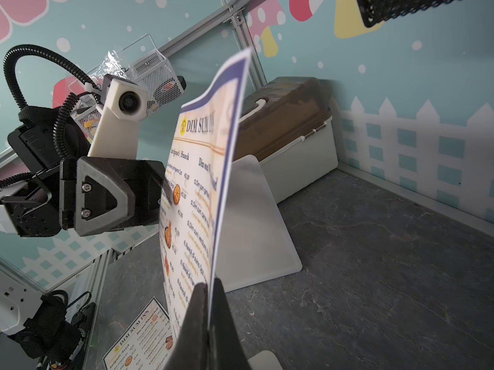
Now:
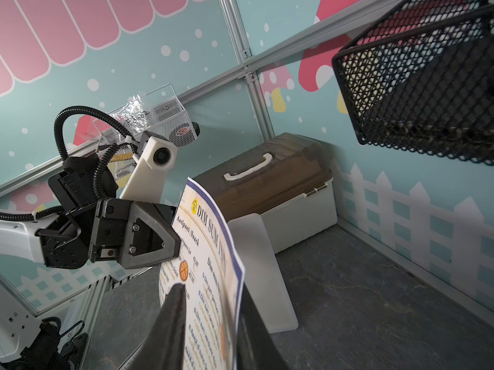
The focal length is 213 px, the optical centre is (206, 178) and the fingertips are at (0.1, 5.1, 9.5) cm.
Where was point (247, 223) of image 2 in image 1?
[243, 164]
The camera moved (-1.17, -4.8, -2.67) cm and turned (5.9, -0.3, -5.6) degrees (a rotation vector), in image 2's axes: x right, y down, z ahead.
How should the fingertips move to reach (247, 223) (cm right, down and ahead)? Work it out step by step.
In image 1: (243, 164)
Lens distortion: small, but non-square pixels can throw off triangulation
Depth: about 35.4 cm
Right of the camera: about 6.8 cm
Down from the camera: about 6.9 cm
Offset = (right, down, depth) - fingertips = (6.8, 6.9, 35.4) - (0.1, 5.1, 9.5) = (6.7, 1.8, 25.9) cm
Between the fingers? no
